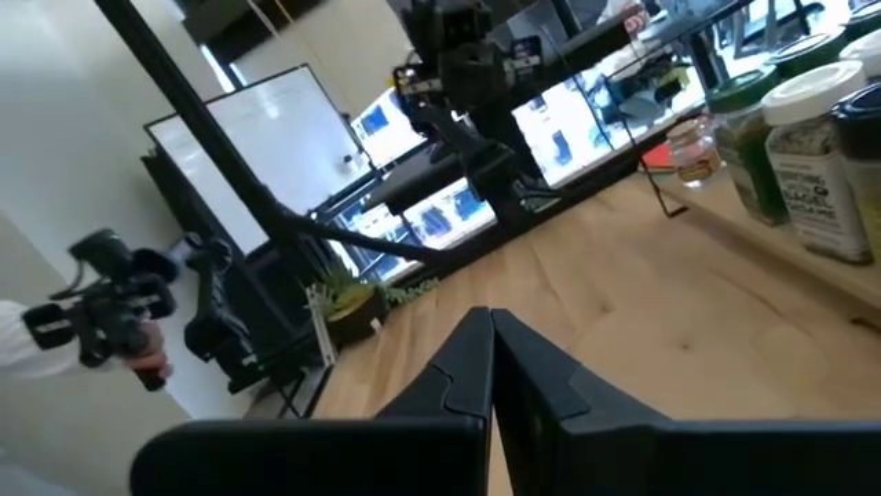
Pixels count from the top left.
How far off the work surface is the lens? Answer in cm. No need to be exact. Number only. 25
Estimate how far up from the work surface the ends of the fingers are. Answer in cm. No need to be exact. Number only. 20
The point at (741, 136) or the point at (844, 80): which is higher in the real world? point at (844, 80)
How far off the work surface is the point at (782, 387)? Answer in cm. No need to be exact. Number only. 0
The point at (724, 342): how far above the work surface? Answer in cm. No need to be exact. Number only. 0
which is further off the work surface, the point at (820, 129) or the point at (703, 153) point at (820, 129)
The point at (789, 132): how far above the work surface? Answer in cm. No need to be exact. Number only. 13
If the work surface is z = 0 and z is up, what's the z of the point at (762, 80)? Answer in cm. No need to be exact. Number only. 15
